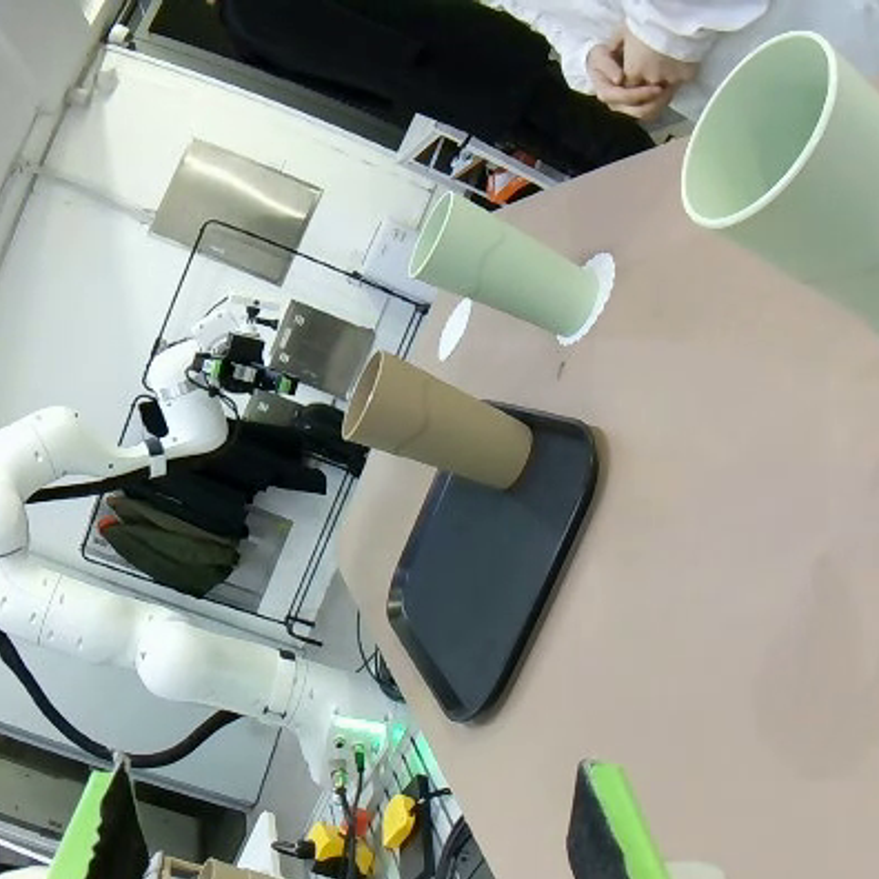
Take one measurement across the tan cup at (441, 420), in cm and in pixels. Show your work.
Actual span ≈ 6.9 cm
Opposite edges: (427, 462), (453, 386)
Apparent span = sqrt((453 - 427)^2 + (462 - 386)^2) = 80 px
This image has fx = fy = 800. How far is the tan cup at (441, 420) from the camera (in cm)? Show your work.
Distance = focal length * actual span / apparent span = 800 * 6.9 / 80 = 69.0 cm
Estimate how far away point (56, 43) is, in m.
3.428
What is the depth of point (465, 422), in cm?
67.6
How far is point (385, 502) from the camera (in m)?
1.102
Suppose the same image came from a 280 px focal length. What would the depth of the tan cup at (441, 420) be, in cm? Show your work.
Distance = focal length * actual span / apparent span = 280 * 6.9 / 80 = 24.1 cm
